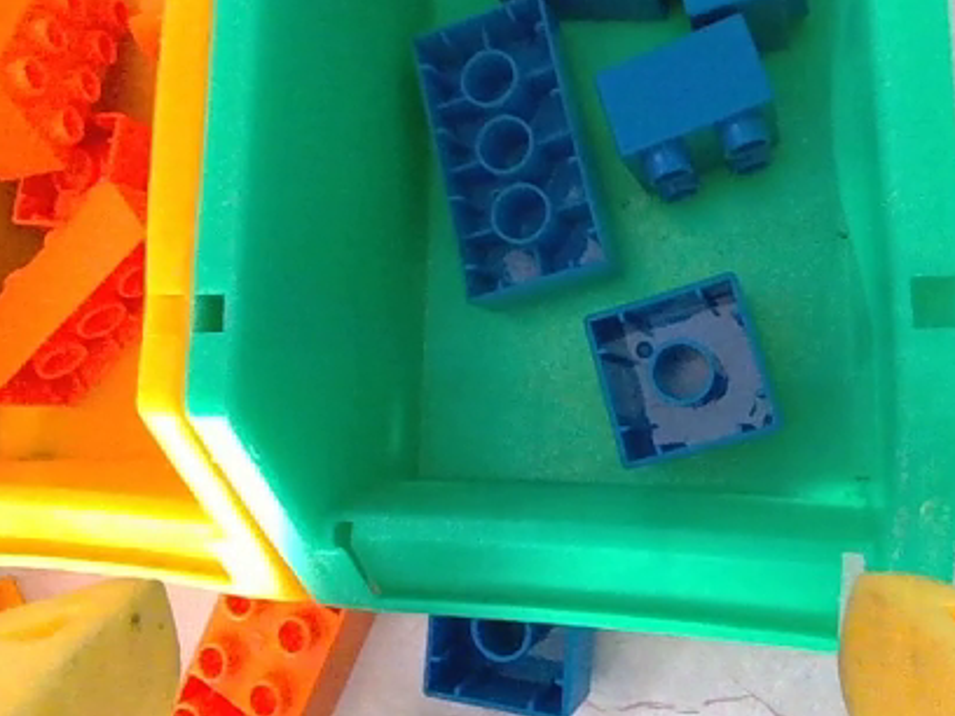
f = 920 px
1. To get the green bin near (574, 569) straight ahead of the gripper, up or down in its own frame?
down
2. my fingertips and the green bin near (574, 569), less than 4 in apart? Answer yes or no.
yes
